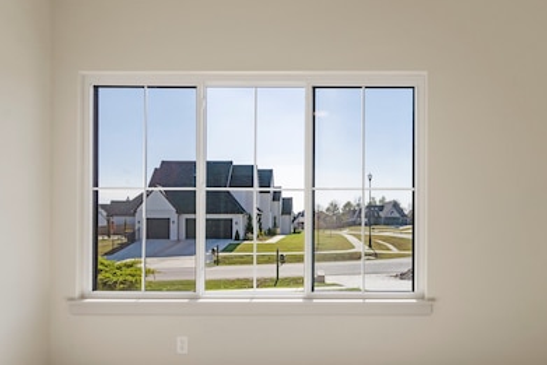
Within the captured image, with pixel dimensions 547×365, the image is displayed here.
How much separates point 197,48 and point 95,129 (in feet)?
3.11

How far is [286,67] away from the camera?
9.98 ft

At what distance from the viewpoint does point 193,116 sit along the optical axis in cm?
321

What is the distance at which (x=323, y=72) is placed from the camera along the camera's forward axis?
303 cm

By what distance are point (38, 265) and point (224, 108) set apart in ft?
5.38

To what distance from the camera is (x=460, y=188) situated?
2824 millimetres

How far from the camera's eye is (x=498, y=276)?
2.74 m

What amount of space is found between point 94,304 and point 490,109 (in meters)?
3.04

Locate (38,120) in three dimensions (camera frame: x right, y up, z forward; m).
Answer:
(-1.54, 0.39, 3.09)

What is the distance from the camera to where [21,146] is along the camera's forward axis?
9.60 ft

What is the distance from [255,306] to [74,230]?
4.49ft

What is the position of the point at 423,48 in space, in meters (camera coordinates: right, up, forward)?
(1.05, 0.93, 2.94)

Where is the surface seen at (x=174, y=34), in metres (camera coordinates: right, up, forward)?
(-0.67, 1.02, 3.17)

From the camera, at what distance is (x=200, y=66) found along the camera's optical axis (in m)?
3.12

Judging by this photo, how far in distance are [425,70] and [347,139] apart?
72 cm

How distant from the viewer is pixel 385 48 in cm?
297

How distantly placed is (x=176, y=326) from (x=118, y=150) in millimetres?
1333

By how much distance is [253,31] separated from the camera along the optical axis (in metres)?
3.10
